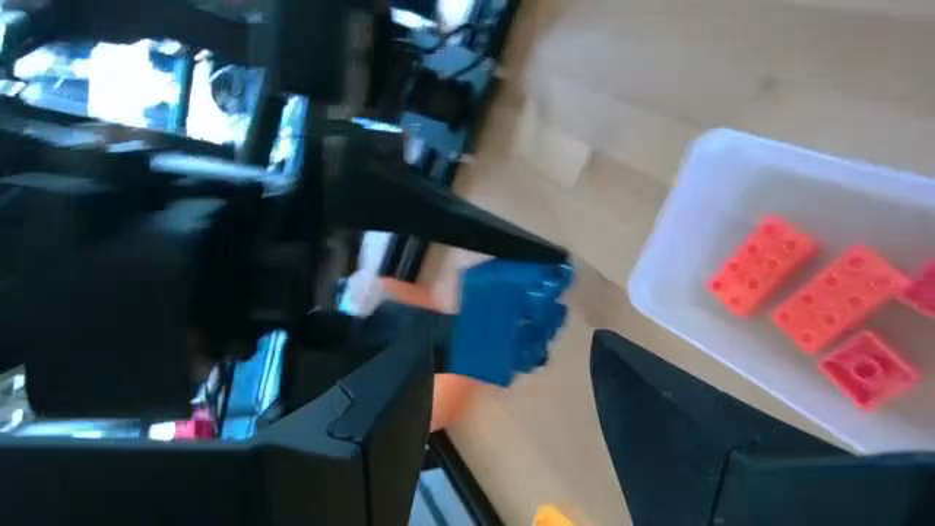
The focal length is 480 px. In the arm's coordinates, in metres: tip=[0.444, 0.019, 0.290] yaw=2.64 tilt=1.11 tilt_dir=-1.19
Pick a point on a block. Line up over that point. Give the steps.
Block: at (775, 250)
Where the gripper would land: (912, 373)
Error right in the image ≈ -0.051 m
Error up in the image ≈ 0.078 m
Image right, in the arm's axes = (cos(yaw), sin(yaw)) = (cos(2.64), sin(2.64)) = (-0.877, 0.481)
Image up, in the arm's axes = (-sin(yaw), cos(yaw)) = (-0.481, -0.877)
Move = error right × image right + error up × image up = -0.051 × (-0.877, 0.481) + 0.078 × (-0.481, -0.877) = (0.007, -0.093) m
Goal = tip + move = (0.444, 0.019) + (0.007, -0.093) = (0.451, -0.074) m
Distance to move = √(0.007² + (-0.093)²) = 0.093 m
Lined up already (within 0.02 m)? 0.093 ≥ 0.02, so no
